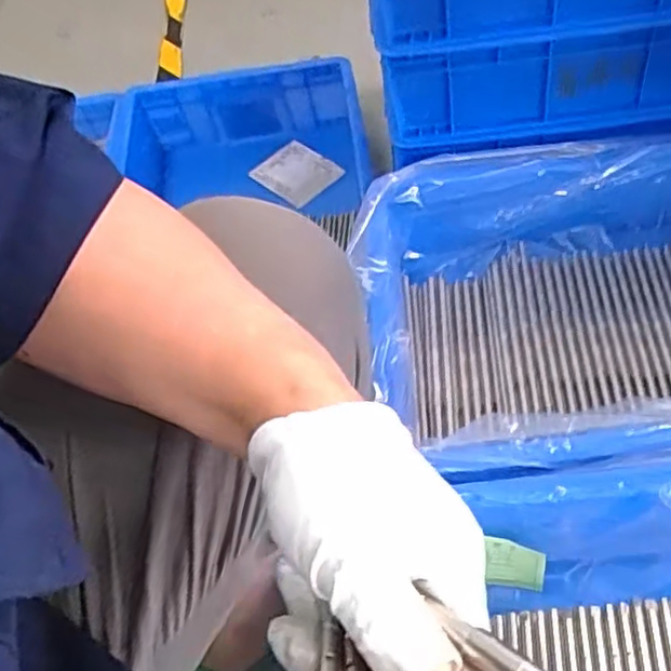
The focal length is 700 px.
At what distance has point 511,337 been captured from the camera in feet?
2.050

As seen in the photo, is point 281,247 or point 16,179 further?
point 281,247

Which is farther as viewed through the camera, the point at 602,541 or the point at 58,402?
the point at 602,541

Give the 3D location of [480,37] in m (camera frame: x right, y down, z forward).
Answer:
(0.126, -0.259, 0.592)

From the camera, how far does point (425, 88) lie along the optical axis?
0.639 meters

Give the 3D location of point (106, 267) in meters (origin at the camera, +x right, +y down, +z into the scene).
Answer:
(-0.088, -0.027, 0.294)

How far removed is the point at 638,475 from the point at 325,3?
45.66 inches

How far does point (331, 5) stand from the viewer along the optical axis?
132.7 centimetres

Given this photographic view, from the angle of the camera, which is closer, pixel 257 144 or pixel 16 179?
pixel 16 179

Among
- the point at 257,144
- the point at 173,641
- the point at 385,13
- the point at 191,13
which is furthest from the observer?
the point at 191,13

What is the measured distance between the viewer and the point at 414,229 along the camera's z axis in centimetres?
66.0

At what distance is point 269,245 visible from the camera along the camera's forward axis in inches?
16.40

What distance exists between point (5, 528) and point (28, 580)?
2.0cm

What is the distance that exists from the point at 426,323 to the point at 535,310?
11.7 cm

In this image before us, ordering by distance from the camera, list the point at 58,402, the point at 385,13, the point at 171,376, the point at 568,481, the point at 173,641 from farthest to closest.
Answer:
the point at 385,13 → the point at 568,481 → the point at 173,641 → the point at 58,402 → the point at 171,376

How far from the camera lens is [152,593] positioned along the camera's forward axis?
1.235ft

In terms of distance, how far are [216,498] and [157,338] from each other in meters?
0.109

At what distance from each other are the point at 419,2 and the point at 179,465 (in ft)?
1.377

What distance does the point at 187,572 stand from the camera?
1.256 feet

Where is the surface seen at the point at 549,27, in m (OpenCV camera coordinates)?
(0.187, -0.269, 0.586)

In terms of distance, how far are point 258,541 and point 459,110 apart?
44.8 cm

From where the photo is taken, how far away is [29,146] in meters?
0.301

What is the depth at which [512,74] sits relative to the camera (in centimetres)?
61.0
